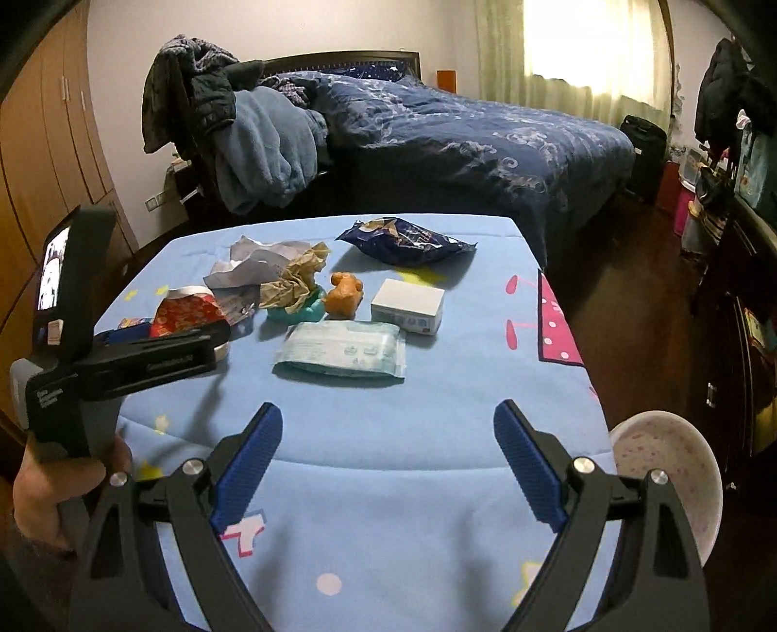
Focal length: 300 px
* **the white box est. width:** 0.053 m.
* **the orange toy z distance from camera:** 0.233 m.
* **camera-to-bed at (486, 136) distance:** 0.526 m.
* **the wrapper depth (from camera):** 0.298 m.
